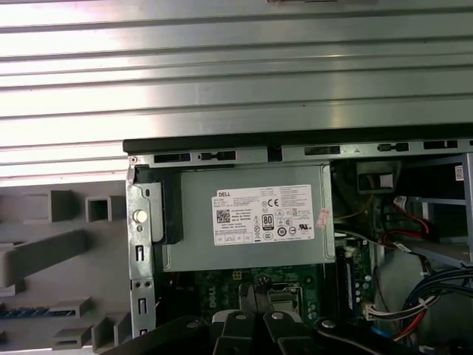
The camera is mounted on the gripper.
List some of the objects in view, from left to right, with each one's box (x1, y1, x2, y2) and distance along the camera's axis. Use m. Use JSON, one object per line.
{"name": "green motherboard", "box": [193, 240, 375, 326], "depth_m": 0.357}
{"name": "red cable", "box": [381, 230, 422, 246], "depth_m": 0.307}
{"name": "red cable", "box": [394, 311, 426, 339], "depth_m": 0.317}
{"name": "black cable bundle", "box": [401, 267, 473, 329], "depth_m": 0.311}

